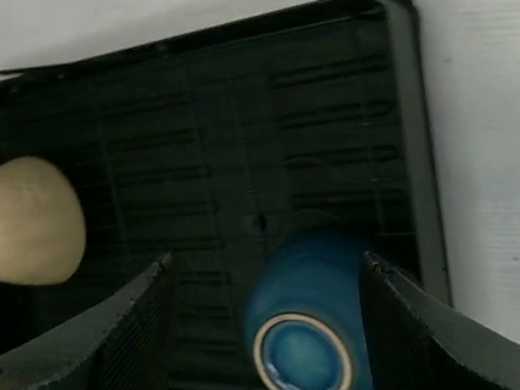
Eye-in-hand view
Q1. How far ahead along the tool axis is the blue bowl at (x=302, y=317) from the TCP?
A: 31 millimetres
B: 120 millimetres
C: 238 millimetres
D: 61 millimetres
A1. D

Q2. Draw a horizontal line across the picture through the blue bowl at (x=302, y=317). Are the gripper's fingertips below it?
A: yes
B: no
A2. B

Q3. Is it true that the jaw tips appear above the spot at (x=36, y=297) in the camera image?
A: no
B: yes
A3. B

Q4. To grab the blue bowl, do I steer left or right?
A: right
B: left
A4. A

